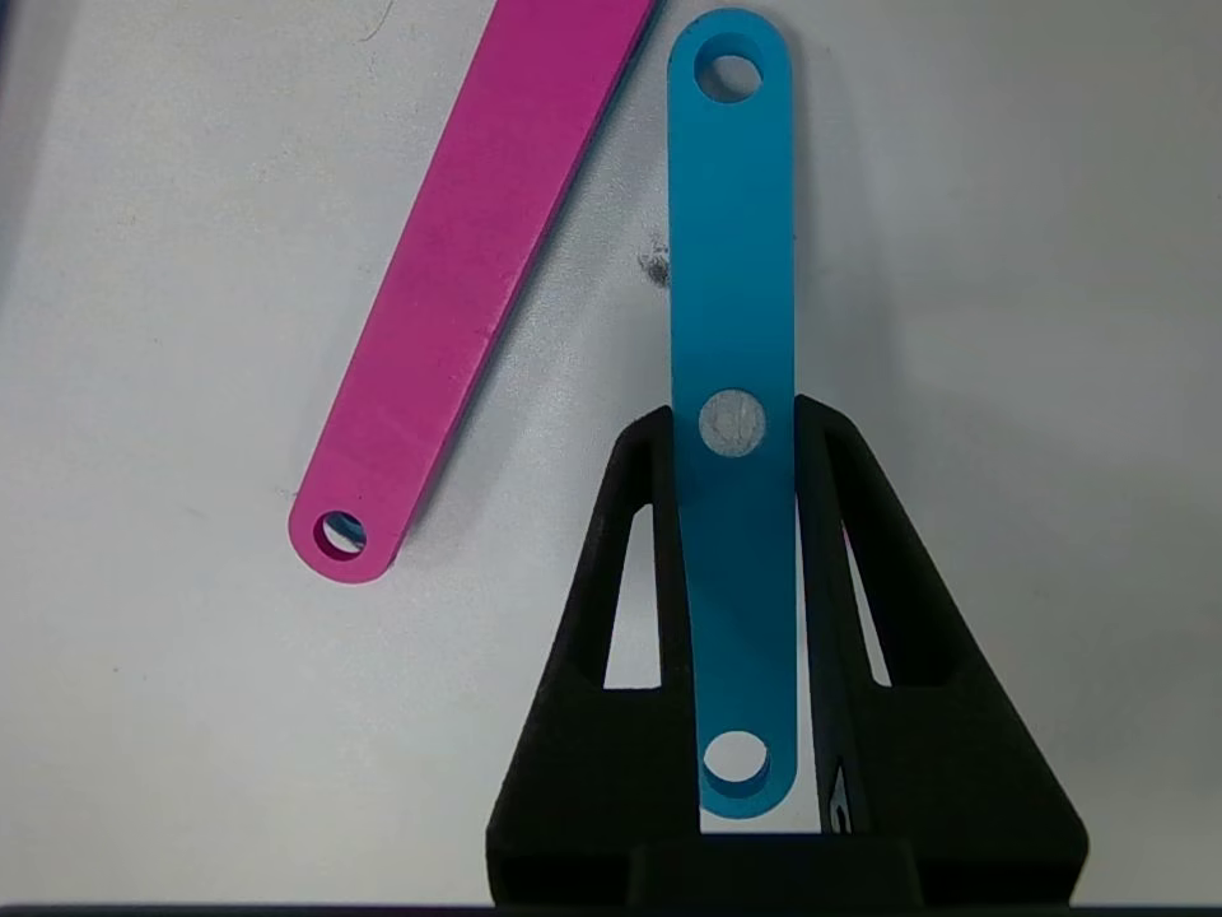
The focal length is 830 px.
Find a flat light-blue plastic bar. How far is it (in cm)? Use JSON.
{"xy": [732, 255], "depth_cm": 12.2}
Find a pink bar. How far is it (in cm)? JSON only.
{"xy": [471, 282], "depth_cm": 13.0}
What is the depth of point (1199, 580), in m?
0.150
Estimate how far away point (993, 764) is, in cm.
7.8
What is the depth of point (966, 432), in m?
0.143
